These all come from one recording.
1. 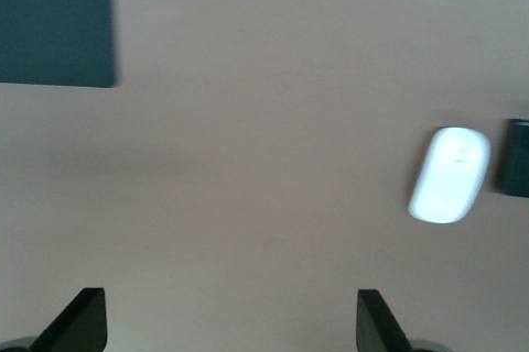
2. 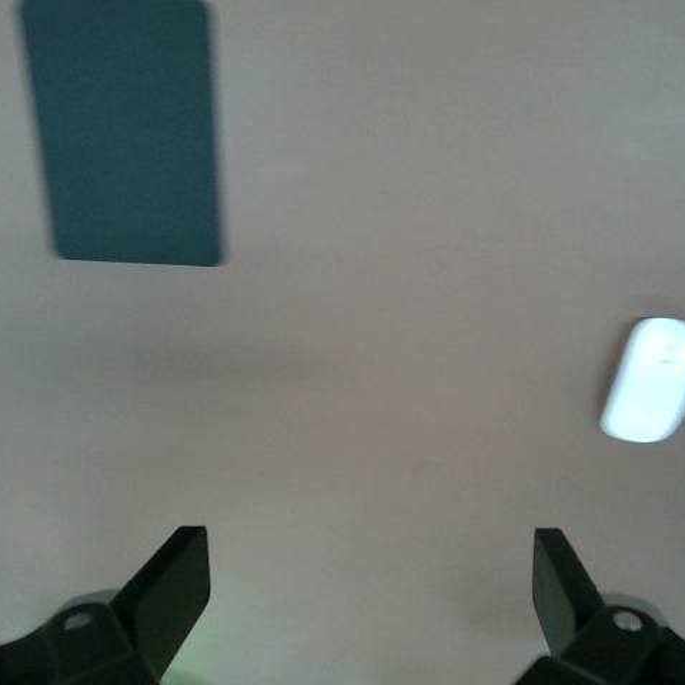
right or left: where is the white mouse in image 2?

right

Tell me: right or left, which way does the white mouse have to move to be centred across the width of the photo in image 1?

left

